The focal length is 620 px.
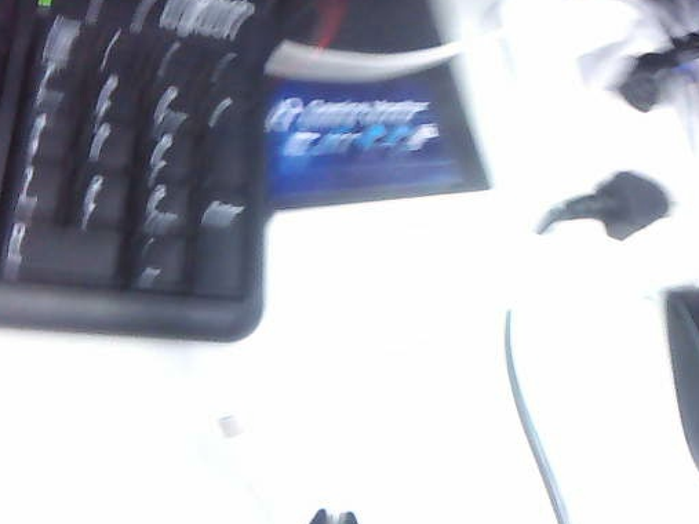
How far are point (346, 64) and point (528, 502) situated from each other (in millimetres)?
208

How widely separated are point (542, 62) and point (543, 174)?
0.213 ft

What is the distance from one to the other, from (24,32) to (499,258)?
219mm

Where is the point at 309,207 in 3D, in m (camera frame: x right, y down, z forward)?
(-0.018, -0.024, 0.283)

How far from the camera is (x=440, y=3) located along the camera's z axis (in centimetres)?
36.3

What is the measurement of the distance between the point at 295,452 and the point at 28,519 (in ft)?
0.287

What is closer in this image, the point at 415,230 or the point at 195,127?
the point at 195,127

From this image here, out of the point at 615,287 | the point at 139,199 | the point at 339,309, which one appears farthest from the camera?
the point at 615,287

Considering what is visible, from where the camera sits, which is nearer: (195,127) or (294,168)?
(195,127)

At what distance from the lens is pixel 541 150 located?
33.3cm

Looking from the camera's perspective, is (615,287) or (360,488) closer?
(360,488)

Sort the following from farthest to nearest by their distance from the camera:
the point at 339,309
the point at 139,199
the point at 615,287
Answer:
the point at 615,287 → the point at 339,309 → the point at 139,199

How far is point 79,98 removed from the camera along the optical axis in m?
0.222

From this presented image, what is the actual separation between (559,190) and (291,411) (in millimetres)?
178

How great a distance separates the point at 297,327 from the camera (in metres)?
0.259

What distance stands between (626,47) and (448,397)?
23.8 centimetres

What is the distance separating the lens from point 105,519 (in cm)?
21.0

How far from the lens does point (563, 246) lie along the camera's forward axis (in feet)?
1.035

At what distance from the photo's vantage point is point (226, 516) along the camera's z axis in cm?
22.2

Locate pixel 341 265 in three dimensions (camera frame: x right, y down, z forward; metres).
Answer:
(-0.004, 0.002, 0.278)

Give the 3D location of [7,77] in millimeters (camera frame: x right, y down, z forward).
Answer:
(-112, -61, 217)

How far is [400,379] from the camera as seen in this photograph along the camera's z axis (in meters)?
0.265

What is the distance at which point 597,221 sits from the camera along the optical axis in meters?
0.301
